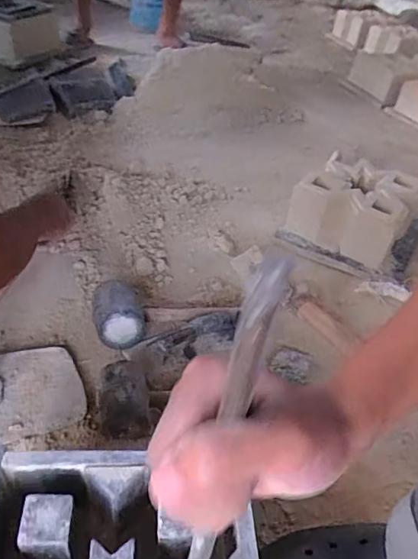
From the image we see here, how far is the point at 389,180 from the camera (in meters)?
0.968

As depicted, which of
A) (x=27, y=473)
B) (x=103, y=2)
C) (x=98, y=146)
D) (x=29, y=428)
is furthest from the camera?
(x=103, y=2)

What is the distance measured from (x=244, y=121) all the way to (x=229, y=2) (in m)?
1.202

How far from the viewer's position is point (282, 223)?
100.8 centimetres

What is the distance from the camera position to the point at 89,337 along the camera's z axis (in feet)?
2.255

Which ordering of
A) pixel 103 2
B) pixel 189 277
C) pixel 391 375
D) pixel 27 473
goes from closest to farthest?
pixel 391 375 → pixel 27 473 → pixel 189 277 → pixel 103 2

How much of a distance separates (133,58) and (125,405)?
1502 mm

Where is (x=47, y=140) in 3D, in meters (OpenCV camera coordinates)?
(-0.374, -0.322, 1.110)

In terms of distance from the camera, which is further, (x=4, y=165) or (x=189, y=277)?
(x=4, y=165)

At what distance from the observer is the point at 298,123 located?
1510mm

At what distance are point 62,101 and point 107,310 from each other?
2.603 ft

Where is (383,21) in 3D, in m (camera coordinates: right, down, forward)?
(0.876, -1.294, 2.520)

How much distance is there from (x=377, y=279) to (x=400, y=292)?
0.047 metres

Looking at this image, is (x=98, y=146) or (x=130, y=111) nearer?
(x=98, y=146)

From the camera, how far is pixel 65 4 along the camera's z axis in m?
1.815

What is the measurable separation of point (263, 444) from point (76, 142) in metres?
1.085

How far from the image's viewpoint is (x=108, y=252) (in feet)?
2.781

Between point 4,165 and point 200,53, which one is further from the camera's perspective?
point 200,53

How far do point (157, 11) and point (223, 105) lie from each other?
0.951 metres

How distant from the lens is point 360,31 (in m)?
2.467

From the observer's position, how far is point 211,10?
7.795 ft

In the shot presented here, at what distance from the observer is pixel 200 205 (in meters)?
1.023

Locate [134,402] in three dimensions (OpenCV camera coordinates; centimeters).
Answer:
(-8.7, 14.3, 54.8)
